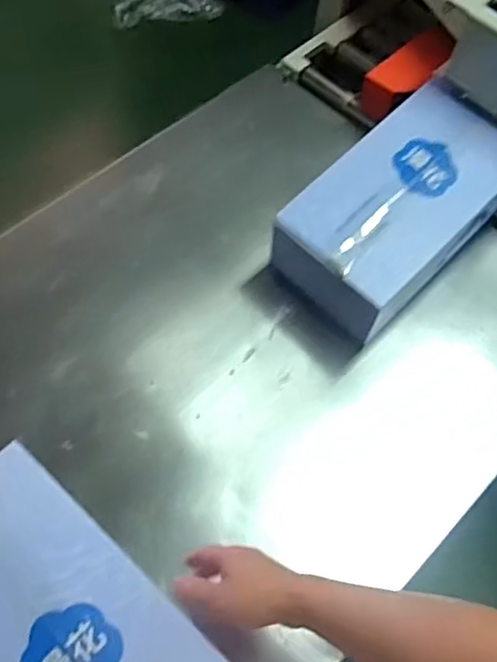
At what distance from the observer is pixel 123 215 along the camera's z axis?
96.7 centimetres

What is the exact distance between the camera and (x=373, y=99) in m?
1.03

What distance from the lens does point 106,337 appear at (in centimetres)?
86.7

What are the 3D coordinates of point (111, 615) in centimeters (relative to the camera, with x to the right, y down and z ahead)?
(-12.7, 26.5, 59.5)

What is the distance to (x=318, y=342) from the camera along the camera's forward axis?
2.987ft

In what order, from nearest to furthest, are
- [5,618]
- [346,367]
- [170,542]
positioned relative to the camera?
1. [5,618]
2. [170,542]
3. [346,367]

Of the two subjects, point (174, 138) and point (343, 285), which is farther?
point (174, 138)

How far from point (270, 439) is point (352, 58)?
72.3cm

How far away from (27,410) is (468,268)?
2.183 ft

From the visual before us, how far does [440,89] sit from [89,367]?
0.64 meters

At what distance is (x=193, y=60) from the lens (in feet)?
8.11

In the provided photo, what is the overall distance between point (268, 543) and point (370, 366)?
0.28 metres

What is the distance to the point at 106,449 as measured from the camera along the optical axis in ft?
2.65

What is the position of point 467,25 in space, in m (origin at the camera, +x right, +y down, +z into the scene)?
(0.284, -0.395, 0.856)

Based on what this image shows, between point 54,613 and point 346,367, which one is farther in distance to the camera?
point 346,367

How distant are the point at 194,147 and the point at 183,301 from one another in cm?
27.2

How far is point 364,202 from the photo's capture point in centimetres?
85.7

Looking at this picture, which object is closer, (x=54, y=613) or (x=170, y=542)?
(x=54, y=613)

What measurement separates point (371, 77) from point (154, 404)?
2.000 ft

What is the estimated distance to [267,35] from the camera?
2354mm

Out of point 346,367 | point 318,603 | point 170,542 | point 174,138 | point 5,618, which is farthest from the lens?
point 174,138

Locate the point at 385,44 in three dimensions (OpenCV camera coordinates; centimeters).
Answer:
(24.7, -51.8, 119.1)

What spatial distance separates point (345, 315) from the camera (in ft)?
2.80
